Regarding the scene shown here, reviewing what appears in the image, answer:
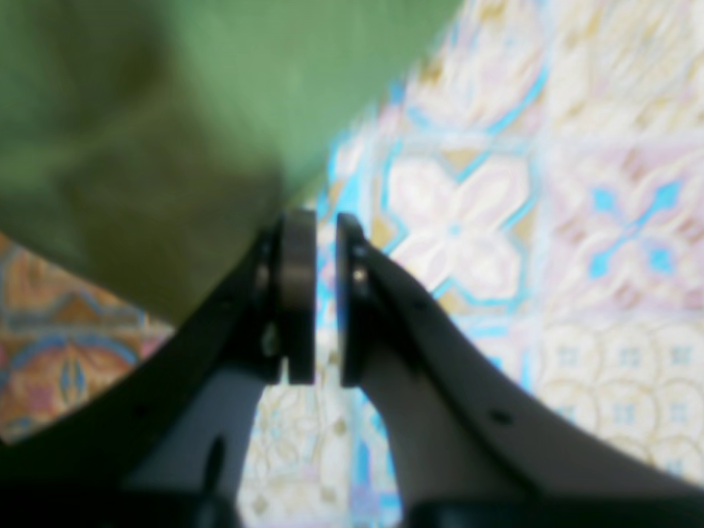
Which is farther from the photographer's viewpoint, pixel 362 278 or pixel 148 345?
pixel 148 345

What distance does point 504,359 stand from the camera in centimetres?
20.4

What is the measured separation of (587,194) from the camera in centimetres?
20.9

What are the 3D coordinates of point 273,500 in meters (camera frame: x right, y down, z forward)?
(-0.038, 0.114, 0.193)

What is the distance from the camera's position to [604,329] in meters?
0.210

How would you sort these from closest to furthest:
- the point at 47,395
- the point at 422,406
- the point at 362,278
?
the point at 422,406
the point at 362,278
the point at 47,395

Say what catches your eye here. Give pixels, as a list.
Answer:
- shirt [102,108]

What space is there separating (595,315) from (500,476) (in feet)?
0.621

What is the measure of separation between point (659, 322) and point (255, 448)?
0.678 ft

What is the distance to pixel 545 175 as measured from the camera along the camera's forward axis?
0.207 m

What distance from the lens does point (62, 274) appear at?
0.182 m

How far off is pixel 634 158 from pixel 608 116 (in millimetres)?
24

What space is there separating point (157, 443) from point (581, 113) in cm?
23.0

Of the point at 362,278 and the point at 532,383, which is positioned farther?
the point at 532,383

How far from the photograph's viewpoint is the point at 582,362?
0.209 m

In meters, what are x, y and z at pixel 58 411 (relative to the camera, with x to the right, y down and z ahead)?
(-0.140, 0.070, 0.181)

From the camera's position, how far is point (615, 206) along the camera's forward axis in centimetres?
21.1

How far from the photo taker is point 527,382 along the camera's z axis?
0.205 meters
